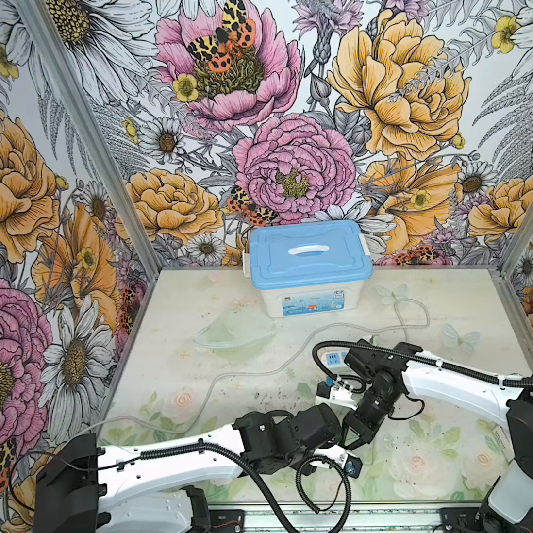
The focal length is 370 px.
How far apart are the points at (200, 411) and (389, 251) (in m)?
0.766
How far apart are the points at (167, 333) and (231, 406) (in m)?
0.317
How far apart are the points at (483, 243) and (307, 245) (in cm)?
60.3
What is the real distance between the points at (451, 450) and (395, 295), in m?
0.481
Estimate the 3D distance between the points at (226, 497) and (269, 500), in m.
0.348
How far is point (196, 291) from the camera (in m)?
1.183
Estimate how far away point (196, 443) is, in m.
0.497
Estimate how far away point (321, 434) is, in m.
0.584
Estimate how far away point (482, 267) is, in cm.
128.7
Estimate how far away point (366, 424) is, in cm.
69.6
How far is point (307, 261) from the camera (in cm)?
101.3
